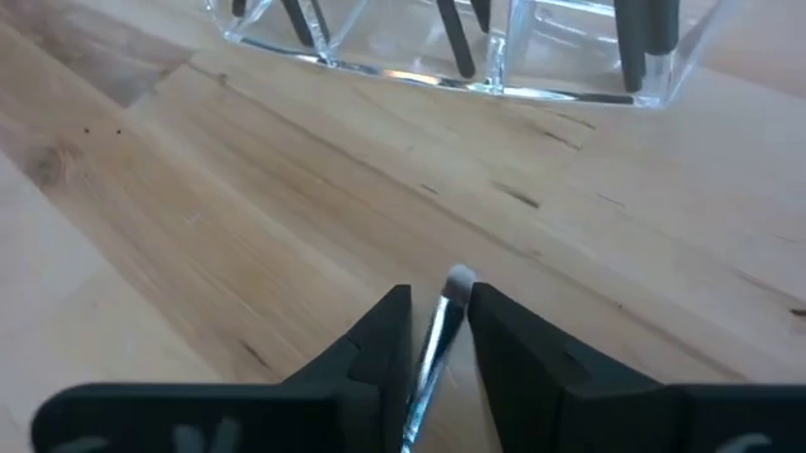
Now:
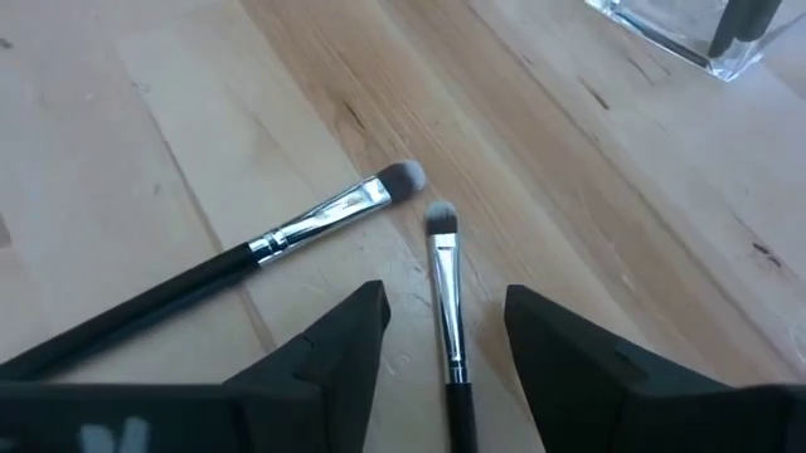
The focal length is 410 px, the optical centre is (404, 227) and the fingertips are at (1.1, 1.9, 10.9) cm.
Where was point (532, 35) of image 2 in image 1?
[426, 158]
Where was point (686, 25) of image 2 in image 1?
[587, 67]
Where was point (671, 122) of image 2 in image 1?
[619, 190]
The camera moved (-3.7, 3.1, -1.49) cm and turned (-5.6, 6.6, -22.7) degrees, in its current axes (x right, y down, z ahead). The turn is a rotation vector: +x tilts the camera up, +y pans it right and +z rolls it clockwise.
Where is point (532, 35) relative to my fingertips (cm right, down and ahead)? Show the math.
Match in image 1: (426, 158)
Lens distortion: small
Corrected for the turn = (426, 158) rotated by (5.6, -6.6, 22.7) degrees = (413, 122)
Shift in x = 413 − 532 = -119 px
Pixels from centre = 413 − 404 = 9 px
Depth = (focal length × move right − pixels from centre × move ahead) ÷ shift = (410 × (-3.7) − 9 × (-1.49)) ÷ (-119) = (-1517 − (-13.41)) ÷ (-119) = -1503.59 ÷ (-119) = 12.6 cm
Right of the camera = (x − centre x) × depth ÷ focal length = (532 − 404) × 12.6 ÷ 410 = 3.9 cm
Down from the camera = (y − centre y) × depth ÷ focal length = (35 − 227) × 12.6 ÷ 410 = -5.9 cm
From the fingertips = (right, down, depth) − fingertips = (3.9, -5.9, 12.6) − (1.1, 1.9, 10.9) = (2.8, -7.8, 1.7) cm
Would the fingertips close on that exact spot? no
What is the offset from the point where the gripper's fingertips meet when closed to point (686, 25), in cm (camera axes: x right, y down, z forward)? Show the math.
Match in image 1: (587, 67)
Lens distortion: small
Corrected for the turn = (587, 67) rotated by (5.6, -6.6, 22.7) degrees = (592, 104)
Shift in x = 592 − 686 = -94 px
Pixels from centre = 592 − 404 = 188 px
Depth = (focal length × move right − pixels from centre × move ahead) ÷ shift = (410 × (-3.7) − 188 × (-1.49)) ÷ (-94) = (-1517 − (-280.12)) ÷ (-94) = -1236.88 ÷ (-94) = 13.2 cm
Right of the camera ≈ 9.2 cm
Down from the camera ≈ -6.6 cm
From the fingertips = (right, down, depth) − fingertips = (9.2, -6.6, 13.2) − (1.1, 1.9, 10.9) = (8.1, -8.5, 2.3) cm
Would the fingertips close on that exact spot? no
